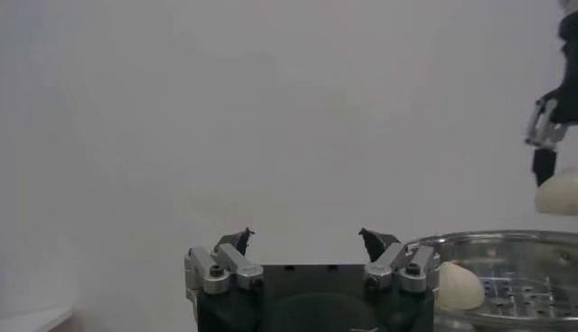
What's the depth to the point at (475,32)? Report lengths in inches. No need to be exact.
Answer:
The camera is 24 in from the point at (475,32).
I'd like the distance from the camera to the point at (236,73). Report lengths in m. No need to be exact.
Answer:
I'd estimate 0.61 m.
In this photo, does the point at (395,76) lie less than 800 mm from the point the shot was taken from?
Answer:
Yes.
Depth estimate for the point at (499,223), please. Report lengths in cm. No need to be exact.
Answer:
Its depth is about 63 cm.
